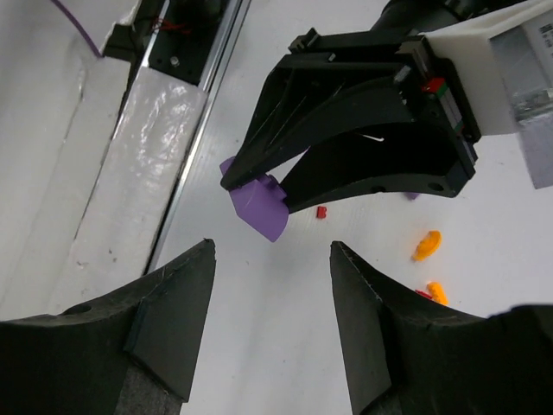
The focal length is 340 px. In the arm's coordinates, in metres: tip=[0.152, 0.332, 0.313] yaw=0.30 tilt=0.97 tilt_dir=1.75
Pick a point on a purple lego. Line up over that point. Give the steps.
Purple lego: pixel (257, 201)
Where the gripper would land: (244, 239)
Offset right in the picture ≈ -0.002 m
Offset up in the picture ≈ 0.025 m
Picture right, in the arm's axes = (cos(yaw), sin(yaw)) = (cos(0.30), sin(0.30)) = (0.955, 0.296)
Picture up, in the arm's axes = (-sin(yaw), cos(yaw)) = (-0.296, 0.955)
Move = offset right · picture right + offset up · picture up = -0.002 · (0.955, 0.296) + 0.025 · (-0.296, 0.955) = (-0.009, 0.023) m
Target = tip + move = (0.152, 0.332) + (-0.009, 0.023) = (0.143, 0.355) m
Length of the move = √((-0.009)² + 0.023²) = 0.025 m
Lined up to begin with (within 0.02 m)? 0.025 ≥ 0.02, so no
